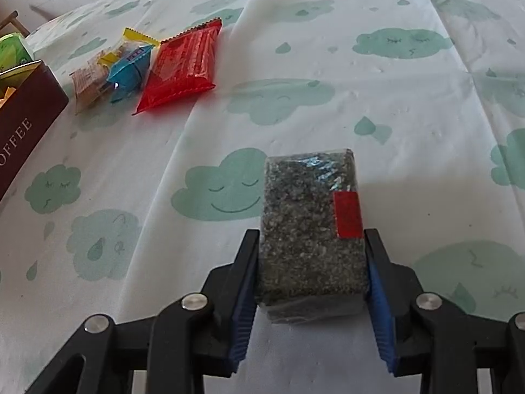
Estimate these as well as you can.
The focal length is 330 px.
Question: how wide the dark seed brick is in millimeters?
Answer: 35

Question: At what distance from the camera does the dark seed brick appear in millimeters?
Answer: 114

